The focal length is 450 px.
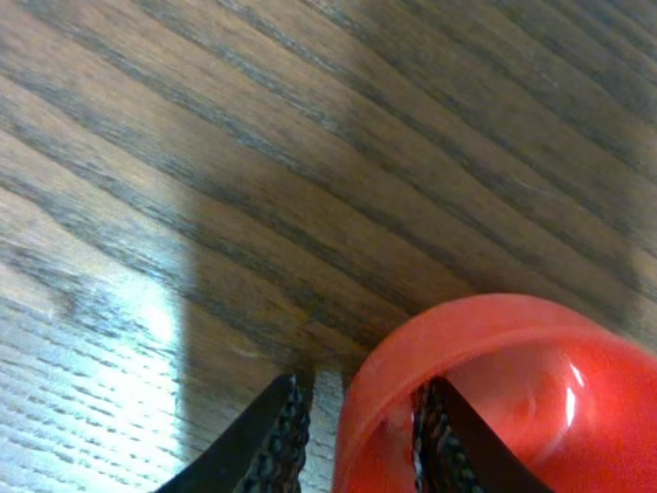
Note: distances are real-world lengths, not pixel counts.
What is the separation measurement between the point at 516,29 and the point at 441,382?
75 mm

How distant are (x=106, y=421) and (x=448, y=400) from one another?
7.3cm

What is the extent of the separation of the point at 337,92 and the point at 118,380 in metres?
0.076

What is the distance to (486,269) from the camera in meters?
0.097

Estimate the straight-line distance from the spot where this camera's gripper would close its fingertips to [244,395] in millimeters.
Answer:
25

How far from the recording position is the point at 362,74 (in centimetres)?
9.0

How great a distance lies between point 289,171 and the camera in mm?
92

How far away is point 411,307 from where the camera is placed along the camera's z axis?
0.097 metres

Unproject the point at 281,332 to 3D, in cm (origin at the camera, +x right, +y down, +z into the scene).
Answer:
(-1.0, 1.8, 9.7)

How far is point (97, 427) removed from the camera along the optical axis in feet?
0.325

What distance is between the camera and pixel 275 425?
0.075 meters

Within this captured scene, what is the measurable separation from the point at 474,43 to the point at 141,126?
0.227 ft

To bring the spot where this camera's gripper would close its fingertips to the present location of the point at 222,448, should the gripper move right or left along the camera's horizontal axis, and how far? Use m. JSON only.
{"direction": "left", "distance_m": 0.022}

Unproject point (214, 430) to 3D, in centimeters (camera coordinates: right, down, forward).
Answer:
(-2.5, 4.1, 10.1)

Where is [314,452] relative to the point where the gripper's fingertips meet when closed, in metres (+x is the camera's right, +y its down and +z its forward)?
(-0.010, 0.013, 0.007)

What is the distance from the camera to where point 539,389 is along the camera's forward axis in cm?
9.9

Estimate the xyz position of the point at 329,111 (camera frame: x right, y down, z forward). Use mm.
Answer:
(0, -27, 91)

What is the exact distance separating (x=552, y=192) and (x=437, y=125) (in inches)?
1.19

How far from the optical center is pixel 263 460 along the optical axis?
0.224 ft

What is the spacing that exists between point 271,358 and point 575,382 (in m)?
0.070

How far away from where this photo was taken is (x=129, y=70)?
89 mm
